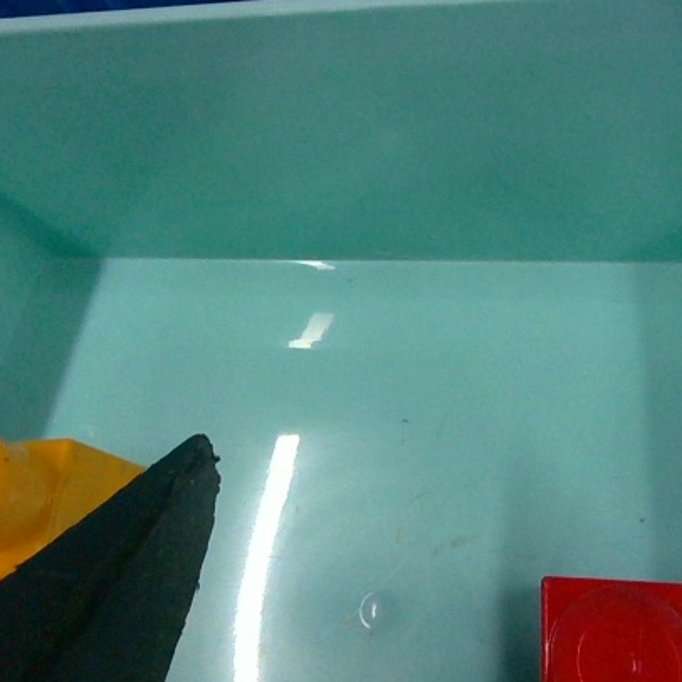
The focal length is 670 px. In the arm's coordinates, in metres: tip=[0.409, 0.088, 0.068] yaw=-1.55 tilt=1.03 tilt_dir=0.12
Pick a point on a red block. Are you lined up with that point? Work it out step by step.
Red block: at (620, 634)
Spot straight below the gripper: (527, 556)
Gap right in the picture: about 0.020 m
Gap up in the picture: about -0.021 m
Picture right, in the arm's axes = (cos(yaw), sin(yaw)) = (cos(-1.55), sin(-1.55)) = (0.021, -1.000)
Picture up, in the arm's axes = (-sin(yaw), cos(yaw)) = (1.000, 0.021)
Move = gap right * picture right + gap up * picture up = 0.020 * (0.021, -1.000) + (-0.021) * (1.000, 0.021) = (-0.021, -0.020) m
Goal = tip + move = (0.409, 0.088) + (-0.021, -0.020) = (0.388, 0.068) m
Distance to move = sqrt((-0.021)^2 + (-0.020)^2) = 0.029 m
Lined up (within 0.02 m)? 0.029 >= 0.02, so no
